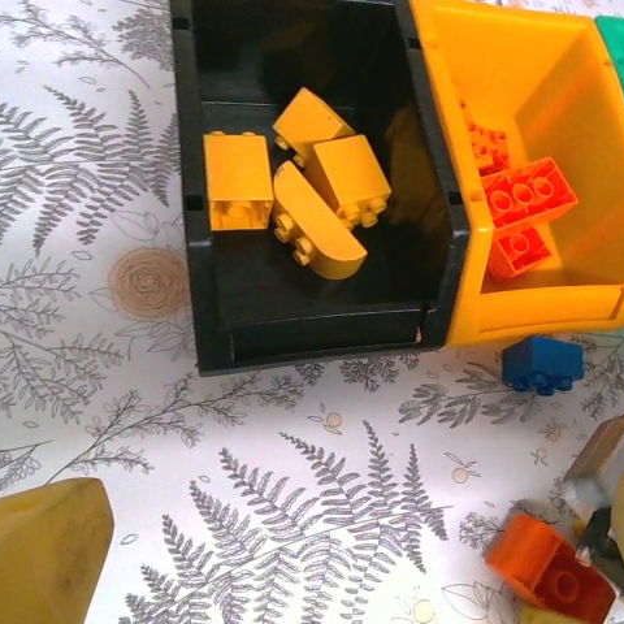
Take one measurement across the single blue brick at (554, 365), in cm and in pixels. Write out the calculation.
Physical size ≈ 4.3 cm
Edges: (502, 365), (584, 365)
Size in pixels = 584 - 502 = 82 px
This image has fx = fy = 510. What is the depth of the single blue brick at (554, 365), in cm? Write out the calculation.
Distance = focal length · physical size / size in pixels = 510 · 4.3 / 82 = 26.7 cm
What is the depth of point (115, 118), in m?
0.283
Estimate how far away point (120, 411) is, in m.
0.235
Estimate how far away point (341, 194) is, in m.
0.266
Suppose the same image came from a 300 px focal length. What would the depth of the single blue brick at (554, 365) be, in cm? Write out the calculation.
Distance = focal length · physical size / size in pixels = 300 · 4.3 / 82 = 15.7 cm
